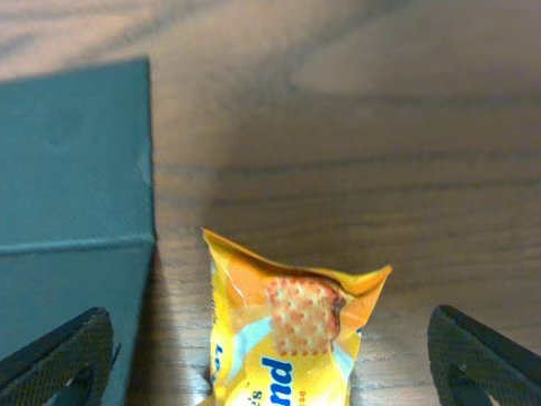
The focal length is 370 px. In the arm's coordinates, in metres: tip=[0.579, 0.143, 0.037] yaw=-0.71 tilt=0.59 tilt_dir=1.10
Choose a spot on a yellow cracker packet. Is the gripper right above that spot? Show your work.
Yellow cracker packet: at (292, 314)
Spot straight below the gripper: (271, 326)
Error right in the picture ≈ 0.006 m
Error up in the picture ≈ 0.004 m
Picture right, in the arm's axes = (cos(yaw), sin(yaw)) = (cos(-0.71), sin(-0.71)) = (0.758, -0.652)
Picture up, in the arm's axes = (-sin(yaw), cos(yaw)) = (0.652, 0.758)
Move = error right × picture right + error up × picture up = 0.006 × (0.758, -0.652) + 0.004 × (0.652, 0.758) = (0.007, -0.001) m
Goal = tip + move = (0.579, 0.143) + (0.007, -0.001) = (0.586, 0.142) m
Length of the move = √(0.007² + (-0.001)²) = 0.007 m
Lined up (within 0.02 m)? 0.007 < 0.02, so yes
